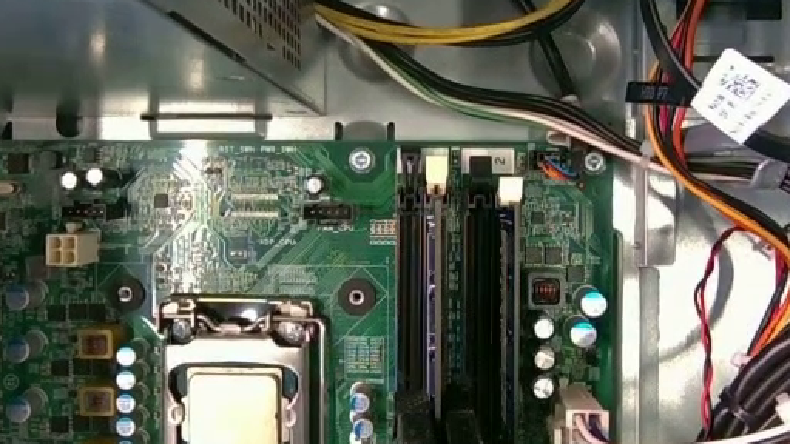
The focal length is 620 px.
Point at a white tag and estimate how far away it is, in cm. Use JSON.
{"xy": [738, 97], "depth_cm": 11.2}
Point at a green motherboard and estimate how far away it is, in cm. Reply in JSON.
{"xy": [70, 264], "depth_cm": 18.6}
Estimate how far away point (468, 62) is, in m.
0.200
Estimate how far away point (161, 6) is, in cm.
7.8
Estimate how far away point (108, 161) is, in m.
0.197
